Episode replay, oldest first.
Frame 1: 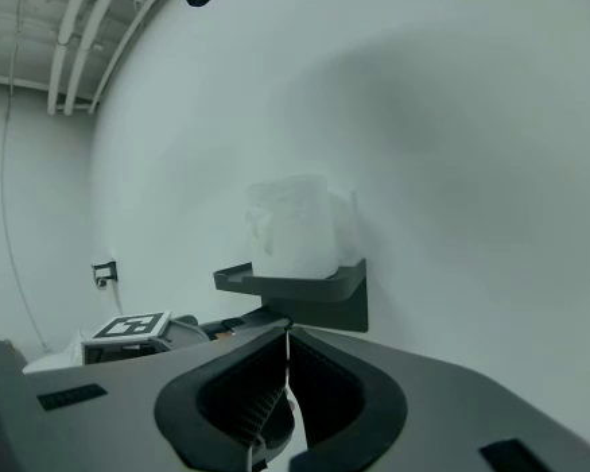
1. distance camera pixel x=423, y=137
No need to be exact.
7 inches
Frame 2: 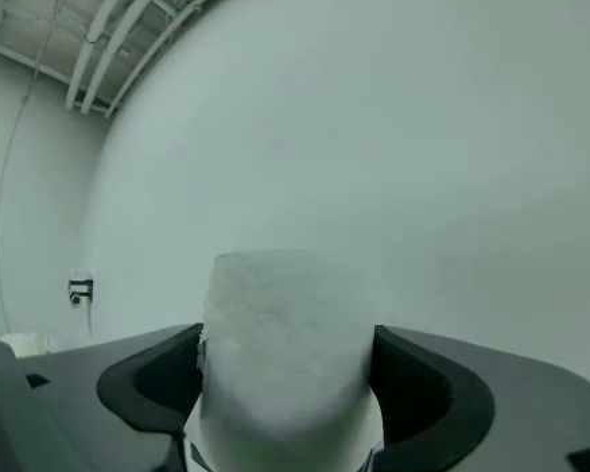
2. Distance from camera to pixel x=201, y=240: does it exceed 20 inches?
no
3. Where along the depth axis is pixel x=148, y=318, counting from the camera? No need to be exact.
13 inches
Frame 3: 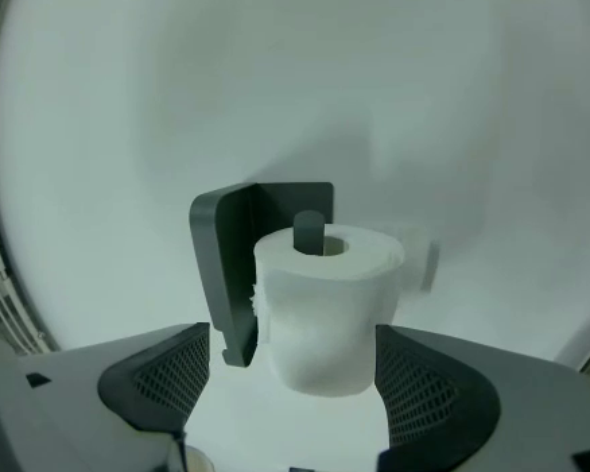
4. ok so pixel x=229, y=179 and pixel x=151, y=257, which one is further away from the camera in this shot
pixel x=151, y=257
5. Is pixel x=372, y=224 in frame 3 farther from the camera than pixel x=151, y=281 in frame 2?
no
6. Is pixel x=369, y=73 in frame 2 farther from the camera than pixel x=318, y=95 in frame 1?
no
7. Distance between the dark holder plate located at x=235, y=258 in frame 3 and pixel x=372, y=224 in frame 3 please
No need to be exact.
5 inches
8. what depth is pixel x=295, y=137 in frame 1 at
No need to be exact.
10 inches
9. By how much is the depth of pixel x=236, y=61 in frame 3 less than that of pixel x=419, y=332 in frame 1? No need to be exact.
2 inches
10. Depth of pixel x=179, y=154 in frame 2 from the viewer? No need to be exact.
14 inches
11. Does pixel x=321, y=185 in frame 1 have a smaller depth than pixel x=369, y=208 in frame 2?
no
